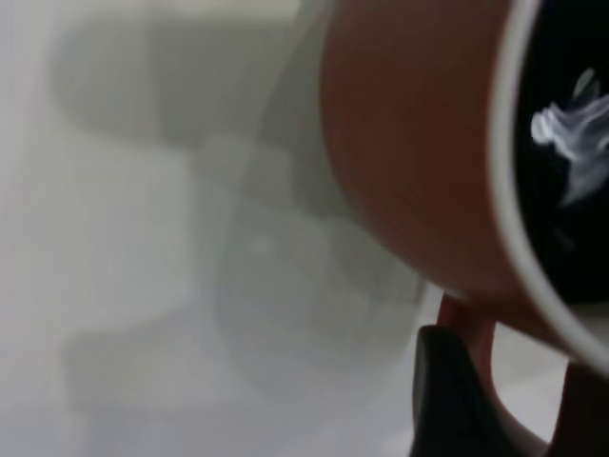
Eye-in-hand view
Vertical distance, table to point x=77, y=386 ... 0 millimeters.
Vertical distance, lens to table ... 165 millimeters.
